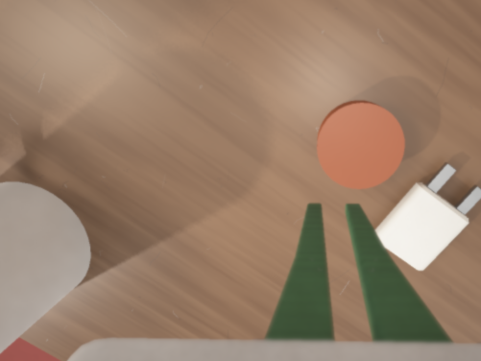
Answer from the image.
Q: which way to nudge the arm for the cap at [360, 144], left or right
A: right
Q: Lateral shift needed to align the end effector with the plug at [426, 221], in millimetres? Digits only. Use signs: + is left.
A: -59
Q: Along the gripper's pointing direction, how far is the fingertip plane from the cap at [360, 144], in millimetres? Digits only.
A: 67
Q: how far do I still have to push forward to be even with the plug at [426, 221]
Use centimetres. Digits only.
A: 6.9
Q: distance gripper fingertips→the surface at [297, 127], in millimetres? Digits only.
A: 90
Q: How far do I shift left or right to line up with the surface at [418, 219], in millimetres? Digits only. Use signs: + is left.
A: -54
